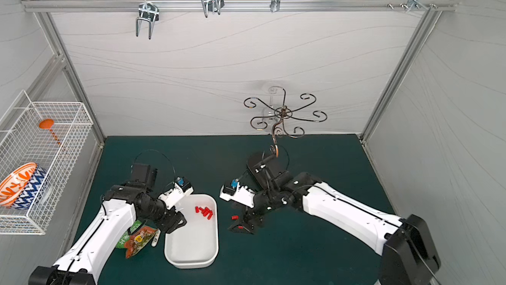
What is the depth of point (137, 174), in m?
0.681
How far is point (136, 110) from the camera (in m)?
1.162
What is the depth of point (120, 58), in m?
0.972
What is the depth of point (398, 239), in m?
0.456
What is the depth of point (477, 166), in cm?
73.1
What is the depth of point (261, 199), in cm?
74.3
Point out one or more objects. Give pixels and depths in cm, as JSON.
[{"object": "orange spoon in basket", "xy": [48, 123], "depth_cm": 80.9}, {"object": "small flat metal hook", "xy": [275, 3], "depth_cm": 79.5}, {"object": "double prong metal hook", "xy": [148, 11], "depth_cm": 79.8}, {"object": "orange blue patterned bowl", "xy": [18, 191], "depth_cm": 58.2}, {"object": "white wire basket", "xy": [14, 181], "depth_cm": 66.2}]
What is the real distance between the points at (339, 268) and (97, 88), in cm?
106.7
